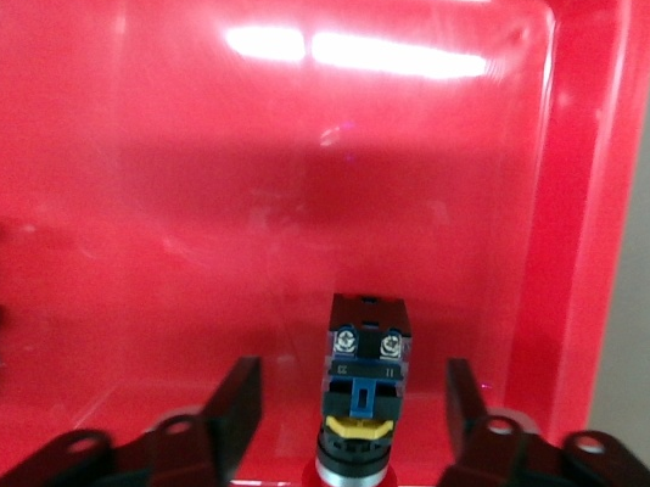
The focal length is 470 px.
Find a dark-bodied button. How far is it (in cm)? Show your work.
Location: (368, 374)
Edges: (323, 388), (403, 397)
Apparent span = √((403 - 323)² + (397 - 388)²) = 81 px
Real span ≈ 2.8 cm
Distance from the camera = focal length × real span / apparent span = 470 × 2.8 / 81 = 16.2 cm
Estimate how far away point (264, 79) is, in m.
0.176
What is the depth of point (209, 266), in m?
0.188
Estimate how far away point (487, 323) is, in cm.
20.0
